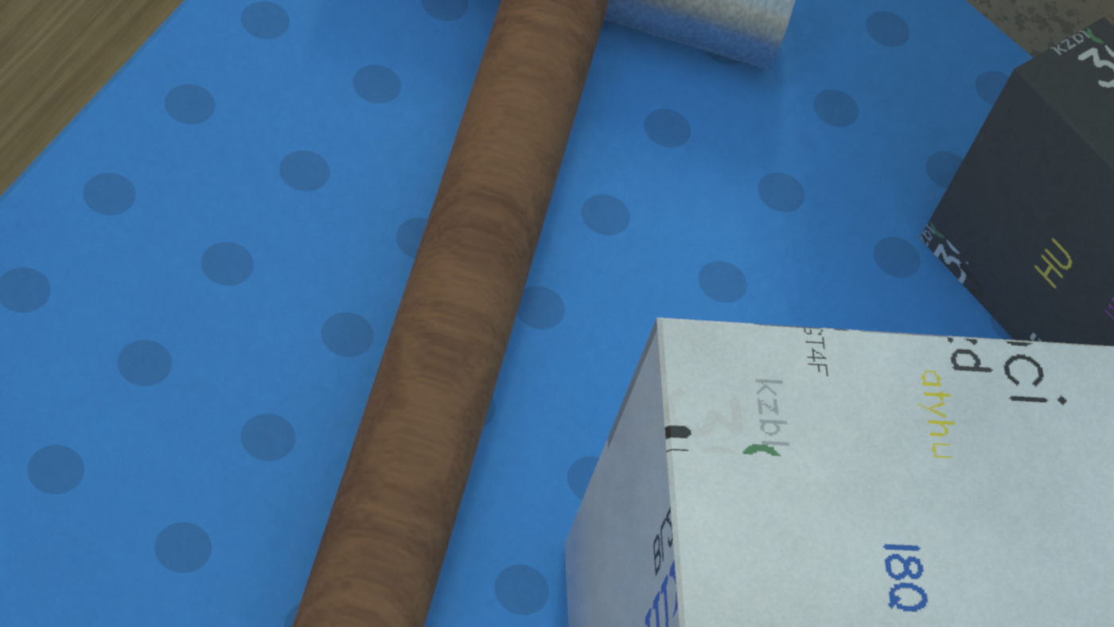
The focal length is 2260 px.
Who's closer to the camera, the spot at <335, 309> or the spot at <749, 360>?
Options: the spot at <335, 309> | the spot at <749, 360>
the spot at <749, 360>
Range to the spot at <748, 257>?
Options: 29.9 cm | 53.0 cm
53.0 cm
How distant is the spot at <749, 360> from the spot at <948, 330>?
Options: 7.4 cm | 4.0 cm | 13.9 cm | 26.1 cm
13.9 cm
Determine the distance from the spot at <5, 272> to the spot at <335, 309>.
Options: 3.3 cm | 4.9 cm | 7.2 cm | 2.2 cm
7.2 cm
